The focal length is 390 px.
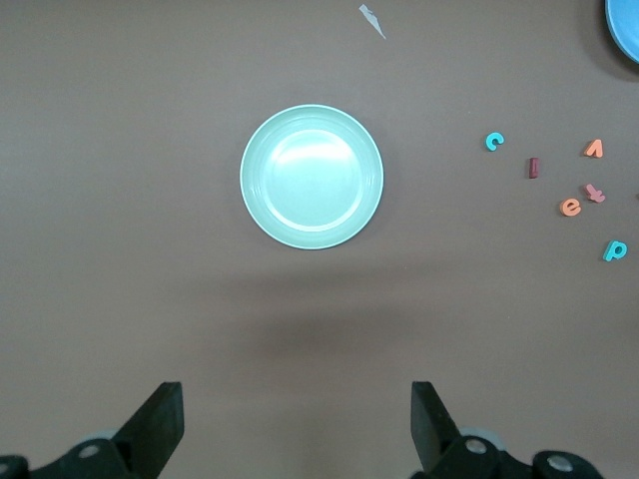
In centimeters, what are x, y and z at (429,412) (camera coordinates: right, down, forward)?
(3.4, 5.4, 12.4)

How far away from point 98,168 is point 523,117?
2.011 feet

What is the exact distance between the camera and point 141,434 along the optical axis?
116 millimetres

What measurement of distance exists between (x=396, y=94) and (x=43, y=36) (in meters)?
0.494

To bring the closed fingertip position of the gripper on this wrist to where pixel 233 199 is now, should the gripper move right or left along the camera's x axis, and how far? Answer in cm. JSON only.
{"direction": "left", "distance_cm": 11.9}

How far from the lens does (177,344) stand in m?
0.596

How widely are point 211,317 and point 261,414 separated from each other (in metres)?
0.176

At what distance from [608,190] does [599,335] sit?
22.3 centimetres

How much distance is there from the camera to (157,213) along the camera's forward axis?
56.6 cm

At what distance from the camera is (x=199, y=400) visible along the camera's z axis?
0.610 m

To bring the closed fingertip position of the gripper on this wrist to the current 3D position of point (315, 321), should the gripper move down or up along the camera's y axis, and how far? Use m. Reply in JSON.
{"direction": "down", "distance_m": 0.056}

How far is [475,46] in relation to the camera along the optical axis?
0.529 metres

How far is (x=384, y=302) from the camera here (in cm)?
58.4

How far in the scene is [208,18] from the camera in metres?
0.525

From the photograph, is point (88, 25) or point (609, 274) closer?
point (88, 25)

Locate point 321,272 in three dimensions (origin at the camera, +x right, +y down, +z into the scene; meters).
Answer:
(-0.001, 0.043, 0.578)

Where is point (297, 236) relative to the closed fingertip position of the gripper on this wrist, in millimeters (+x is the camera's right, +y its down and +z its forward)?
(-26, -74, 393)

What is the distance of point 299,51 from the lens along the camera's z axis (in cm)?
53.1

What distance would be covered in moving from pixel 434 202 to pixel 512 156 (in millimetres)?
128

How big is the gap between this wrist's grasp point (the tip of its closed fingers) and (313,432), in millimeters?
513

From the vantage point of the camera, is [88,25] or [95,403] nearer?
[88,25]

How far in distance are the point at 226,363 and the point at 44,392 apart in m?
0.297

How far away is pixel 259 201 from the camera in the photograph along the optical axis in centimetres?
54.7

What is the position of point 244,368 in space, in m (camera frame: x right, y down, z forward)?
(-0.122, 0.194, 0.601)

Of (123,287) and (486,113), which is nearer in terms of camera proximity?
(486,113)
